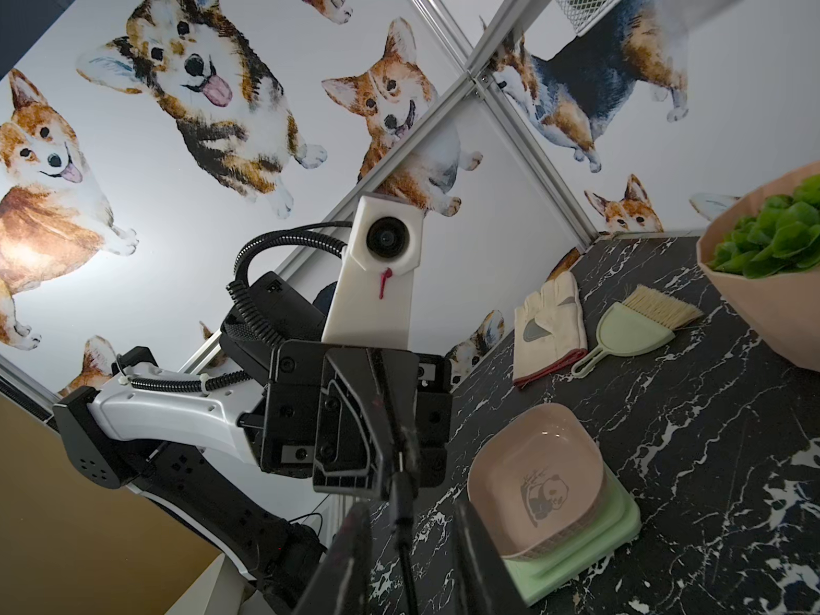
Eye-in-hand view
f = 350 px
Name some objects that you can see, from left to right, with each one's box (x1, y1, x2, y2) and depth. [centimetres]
light green tray: [504, 468, 640, 606]; 30.8 cm
white glove: [513, 271, 587, 388]; 60.3 cm
beige bristle brush: [571, 285, 703, 379]; 47.0 cm
light green dustpan: [571, 302, 675, 379]; 49.2 cm

